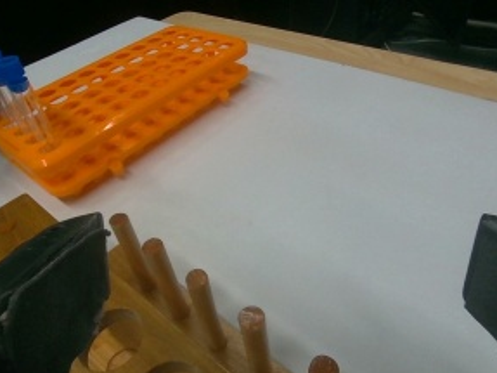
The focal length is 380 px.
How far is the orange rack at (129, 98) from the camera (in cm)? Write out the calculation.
Real span: about 23.7 cm
Edges: (14, 163), (245, 48)
Apparent span = sqrt((245 - 14)^2 + (163 - 48)^2) = 258 px
Depth = focal length * real span / apparent span = 380 * 23.7 / 258 = 34.9 cm
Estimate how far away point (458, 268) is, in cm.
22.6
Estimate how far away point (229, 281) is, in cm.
23.9
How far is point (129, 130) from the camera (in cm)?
33.8
